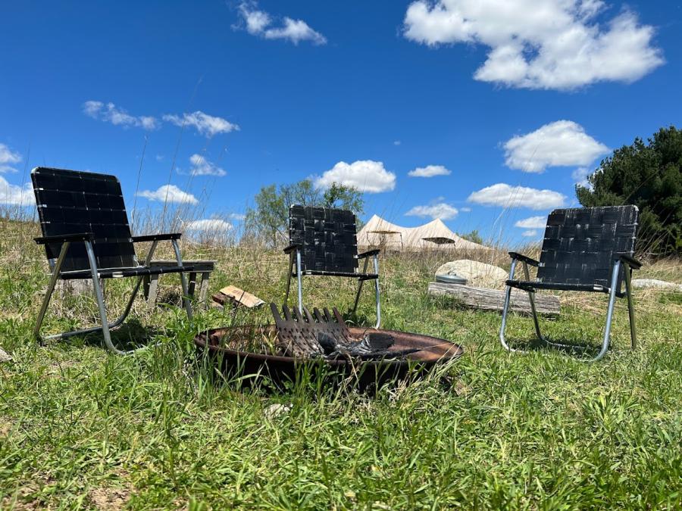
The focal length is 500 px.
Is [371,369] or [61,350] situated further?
[61,350]

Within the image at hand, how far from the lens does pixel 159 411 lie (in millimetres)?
1789

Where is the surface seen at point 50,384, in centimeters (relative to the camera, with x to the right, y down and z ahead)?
(-124, 55, 213)

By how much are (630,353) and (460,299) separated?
2248 millimetres

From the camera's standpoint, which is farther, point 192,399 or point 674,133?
point 674,133

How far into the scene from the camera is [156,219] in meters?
6.61

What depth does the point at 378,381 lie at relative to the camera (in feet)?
6.64

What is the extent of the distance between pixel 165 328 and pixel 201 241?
478 centimetres

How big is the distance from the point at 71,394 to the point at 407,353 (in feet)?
4.71

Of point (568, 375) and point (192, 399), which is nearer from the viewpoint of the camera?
point (192, 399)

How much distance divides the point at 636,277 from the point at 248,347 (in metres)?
8.91

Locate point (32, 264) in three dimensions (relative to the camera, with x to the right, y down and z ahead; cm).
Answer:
(-310, 9, 502)

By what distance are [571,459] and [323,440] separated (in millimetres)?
809

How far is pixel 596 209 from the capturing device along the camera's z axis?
3.82 metres

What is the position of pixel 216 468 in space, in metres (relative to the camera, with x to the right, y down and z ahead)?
(-0.38, 0.64, 1.50)

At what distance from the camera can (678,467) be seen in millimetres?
1532

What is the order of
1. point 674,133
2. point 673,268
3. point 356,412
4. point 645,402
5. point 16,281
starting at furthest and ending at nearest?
point 674,133, point 673,268, point 16,281, point 645,402, point 356,412

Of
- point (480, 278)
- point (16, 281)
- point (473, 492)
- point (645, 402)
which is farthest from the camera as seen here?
point (480, 278)

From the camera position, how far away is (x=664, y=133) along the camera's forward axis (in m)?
14.6

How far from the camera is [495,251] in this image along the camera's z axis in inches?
317

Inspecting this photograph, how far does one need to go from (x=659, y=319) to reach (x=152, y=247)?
17.4ft

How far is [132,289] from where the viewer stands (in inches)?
175

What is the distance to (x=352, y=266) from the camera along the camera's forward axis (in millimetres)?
4418
